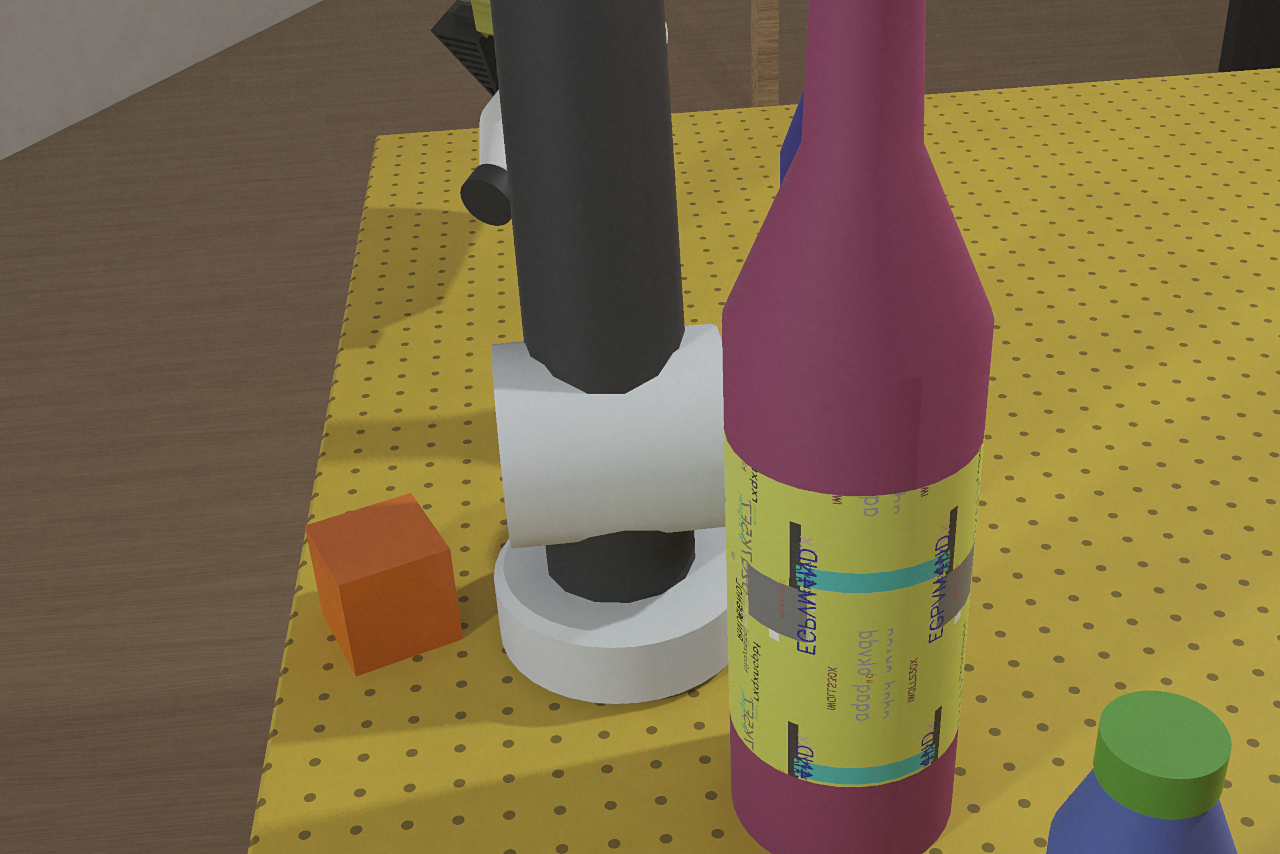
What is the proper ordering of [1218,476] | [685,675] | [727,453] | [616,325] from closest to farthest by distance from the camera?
[727,453] → [616,325] → [685,675] → [1218,476]

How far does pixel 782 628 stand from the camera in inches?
17.45

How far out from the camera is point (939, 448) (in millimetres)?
407

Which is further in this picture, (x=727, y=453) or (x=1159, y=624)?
(x=1159, y=624)

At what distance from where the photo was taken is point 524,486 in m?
0.52

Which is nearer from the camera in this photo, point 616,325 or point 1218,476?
point 616,325

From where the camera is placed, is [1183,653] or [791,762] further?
[1183,653]

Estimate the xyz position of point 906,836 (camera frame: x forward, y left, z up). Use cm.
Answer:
(48.4, -8.6, -13.2)

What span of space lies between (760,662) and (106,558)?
194.8 cm

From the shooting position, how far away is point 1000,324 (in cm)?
80.0

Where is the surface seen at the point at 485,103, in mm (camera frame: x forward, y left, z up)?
(3826, 395, 827)

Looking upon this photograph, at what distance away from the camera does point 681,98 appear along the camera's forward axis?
3.79 m

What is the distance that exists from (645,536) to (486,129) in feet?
1.03

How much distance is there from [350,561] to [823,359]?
0.25 metres

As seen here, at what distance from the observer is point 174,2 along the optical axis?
4099 mm

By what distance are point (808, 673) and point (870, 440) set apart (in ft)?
0.28

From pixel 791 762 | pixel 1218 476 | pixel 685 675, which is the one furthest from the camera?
pixel 1218 476

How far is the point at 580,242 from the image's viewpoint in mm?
502

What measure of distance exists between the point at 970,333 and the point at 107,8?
3919 millimetres

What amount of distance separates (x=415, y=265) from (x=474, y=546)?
293 millimetres

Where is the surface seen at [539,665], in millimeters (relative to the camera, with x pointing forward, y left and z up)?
(561, 38, -89)

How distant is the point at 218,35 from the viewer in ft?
14.07

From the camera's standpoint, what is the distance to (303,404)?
257.4 centimetres
